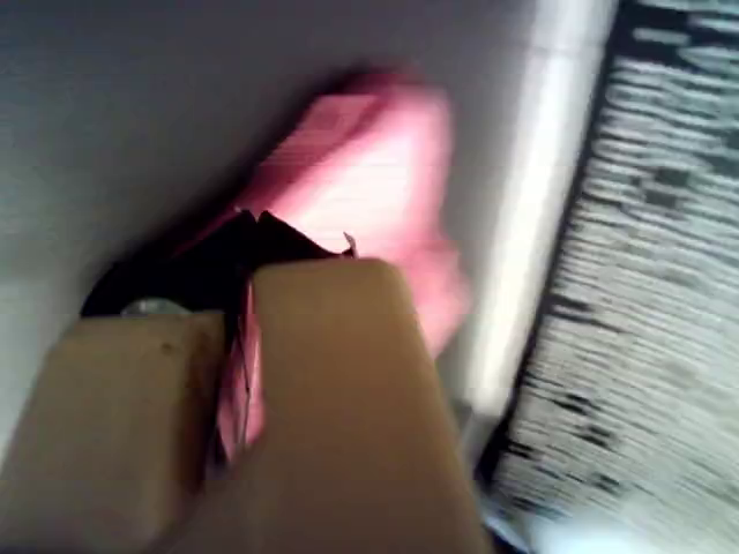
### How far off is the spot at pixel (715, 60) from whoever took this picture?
0.483m

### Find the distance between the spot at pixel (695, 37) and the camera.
0.480m

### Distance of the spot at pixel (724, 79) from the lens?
0.488m

